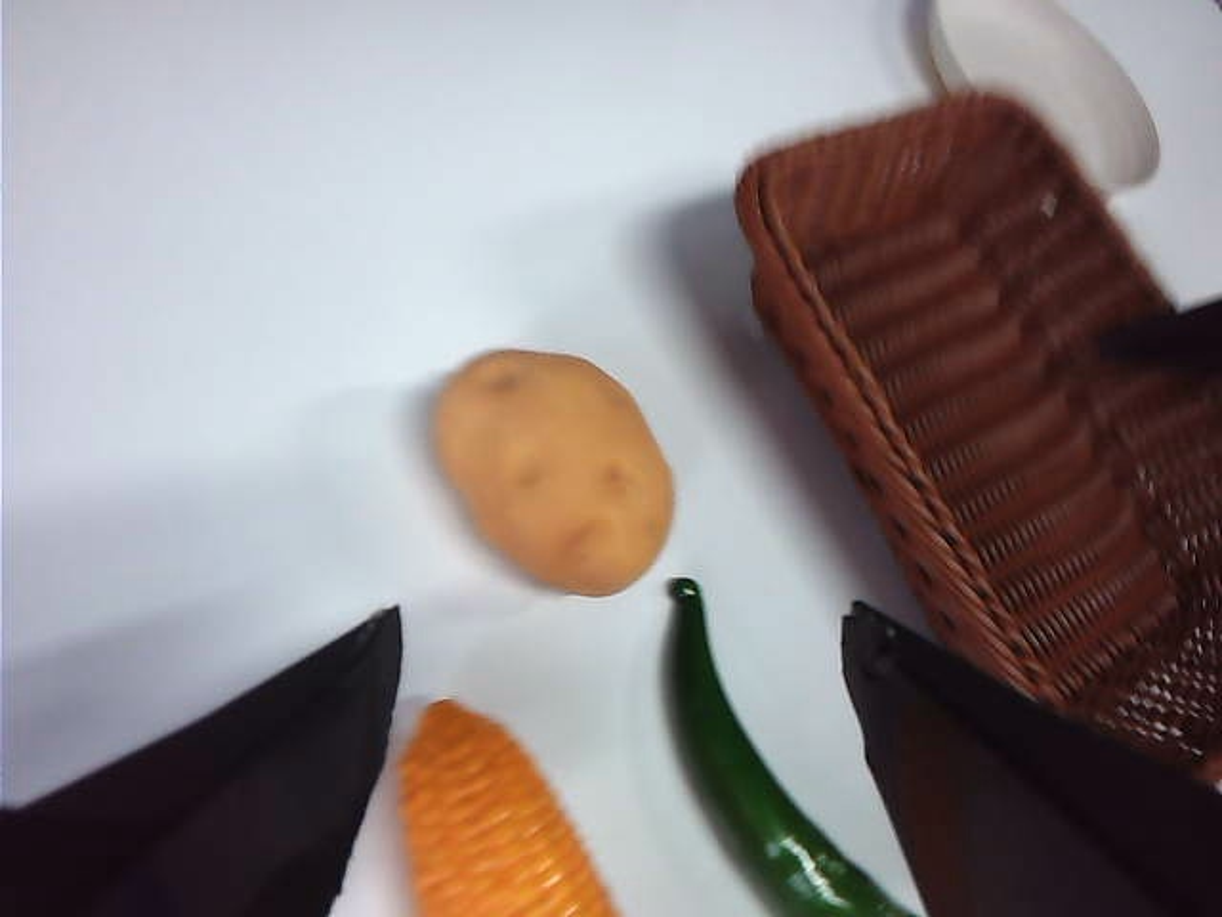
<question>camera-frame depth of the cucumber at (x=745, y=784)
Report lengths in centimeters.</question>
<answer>It's 28.6 centimeters away.</answer>
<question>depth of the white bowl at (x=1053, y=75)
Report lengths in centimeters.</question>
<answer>It's 62.2 centimeters away.</answer>
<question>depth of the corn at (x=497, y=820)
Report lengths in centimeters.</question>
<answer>It's 22.5 centimeters away.</answer>
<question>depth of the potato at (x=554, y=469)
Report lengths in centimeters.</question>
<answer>It's 26.1 centimeters away.</answer>
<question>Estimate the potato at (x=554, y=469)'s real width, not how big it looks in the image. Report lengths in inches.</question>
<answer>Close to 2.7 inches.</answer>
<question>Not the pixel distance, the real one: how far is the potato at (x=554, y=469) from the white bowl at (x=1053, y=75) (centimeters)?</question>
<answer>My estimate is 56.0 centimeters.</answer>
